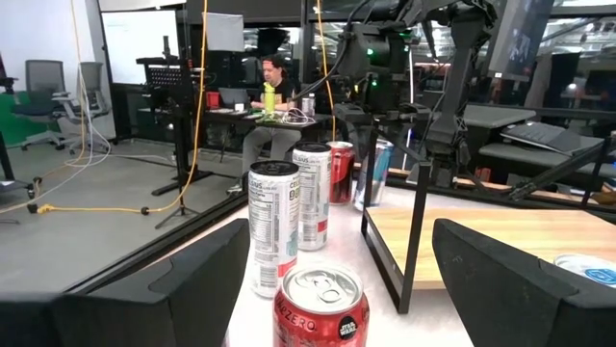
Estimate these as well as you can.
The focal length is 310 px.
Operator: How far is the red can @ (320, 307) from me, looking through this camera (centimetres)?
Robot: 20.8
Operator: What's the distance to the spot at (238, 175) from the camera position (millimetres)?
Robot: 3453
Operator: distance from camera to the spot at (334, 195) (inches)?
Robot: 25.3
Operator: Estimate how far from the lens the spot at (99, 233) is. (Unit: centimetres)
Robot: 221.9
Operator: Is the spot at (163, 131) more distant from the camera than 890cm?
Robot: no
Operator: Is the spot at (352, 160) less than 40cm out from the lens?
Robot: no
